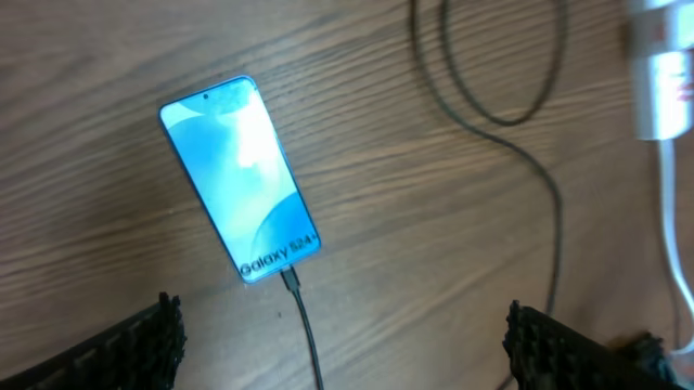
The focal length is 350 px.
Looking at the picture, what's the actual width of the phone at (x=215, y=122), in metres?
0.073 metres
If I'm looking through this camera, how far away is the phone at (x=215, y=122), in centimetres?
26.9 centimetres
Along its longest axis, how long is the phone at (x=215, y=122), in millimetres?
157 millimetres
